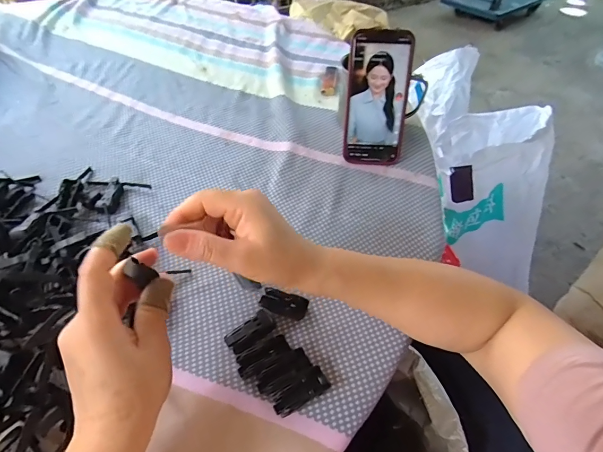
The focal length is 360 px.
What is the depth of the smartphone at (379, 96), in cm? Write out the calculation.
Opposite edges: (384, 28), (367, 163)
True size across the view: about 17.2 cm
Size in the image = sqrt((384 - 367)^2 + (163 - 28)^2) = 136 px
Depth = focal length * true size / size in the image = 360 * 17.2 / 136 = 45.5 cm
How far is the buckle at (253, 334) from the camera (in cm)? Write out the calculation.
Opposite edges: (229, 347), (271, 316)
True size across the view: about 4.8 cm
Size in the image = sqrt((271 - 229)^2 + (347 - 316)^2) = 52 px
Depth = focal length * true size / size in the image = 360 * 4.8 / 52 = 33.2 cm
